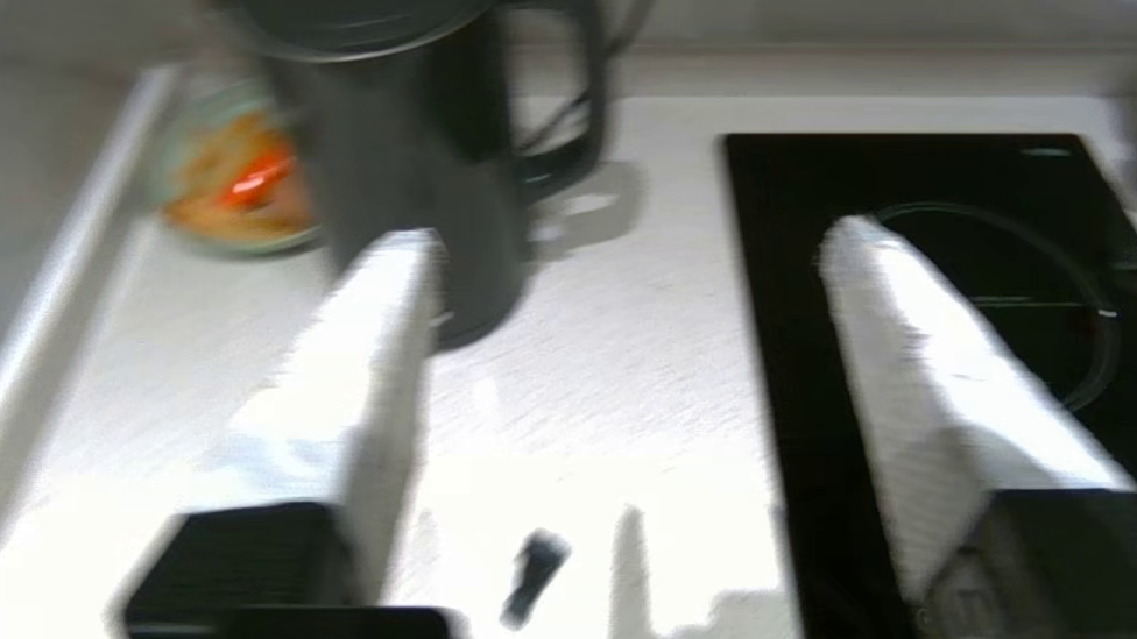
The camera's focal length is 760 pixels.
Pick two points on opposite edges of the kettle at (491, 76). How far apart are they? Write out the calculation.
Actual size ≈ 17.4 cm
Endpoints: (304, 168), (601, 23)
Size in pixels = √((601 - 304)² + (168 - 23)²) = 331 px
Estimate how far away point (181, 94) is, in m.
0.659
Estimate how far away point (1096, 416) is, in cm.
48.4
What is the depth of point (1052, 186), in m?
0.609
